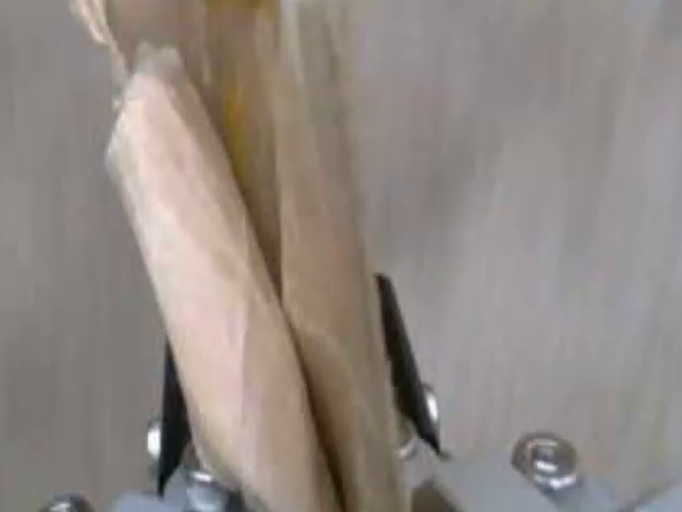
**Say which is more distant from the camera: point [634, 15] or point [56, 347].**
Point [634, 15]

**What's the z-distance of point [525, 223] from the camera?**
0.31 m

**What's the depth of point [487, 421] in this frame?**
0.27 m

**Point [465, 20] is how far from the camera?**
0.34 m

**Please give distance of point [634, 15] from point [593, 121].**
0.06 m

**Depth of point [679, 329] from the viewer?**
0.31 m

**How much is the distance from point [465, 20] to point [487, 421]?**
0.13 m

**At what distance from the camera does point [593, 121] appear?**
0.34 m

